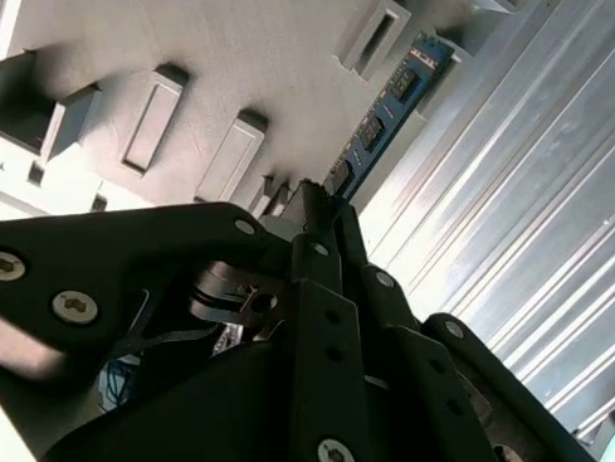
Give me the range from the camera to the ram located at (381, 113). About 6.2 inches from the camera.
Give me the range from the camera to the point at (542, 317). About 13.5 inches from the camera.
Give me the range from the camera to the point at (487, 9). About 9.8 inches from the camera.
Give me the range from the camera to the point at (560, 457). About 3.8 inches from the camera.
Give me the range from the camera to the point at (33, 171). About 11.4 inches from the camera.
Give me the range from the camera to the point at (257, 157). About 11.0 inches from the camera.
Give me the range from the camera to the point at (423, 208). Around 11.9 inches.
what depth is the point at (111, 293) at About 3.1 inches from the camera.
